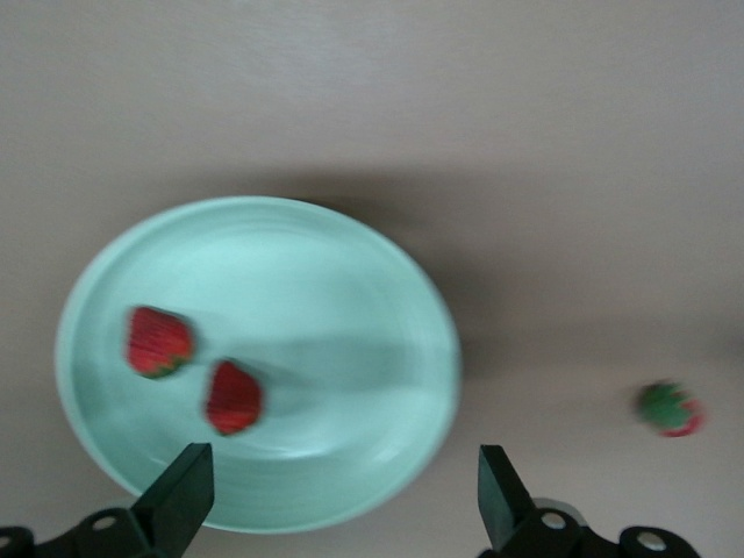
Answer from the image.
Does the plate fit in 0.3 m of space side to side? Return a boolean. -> true
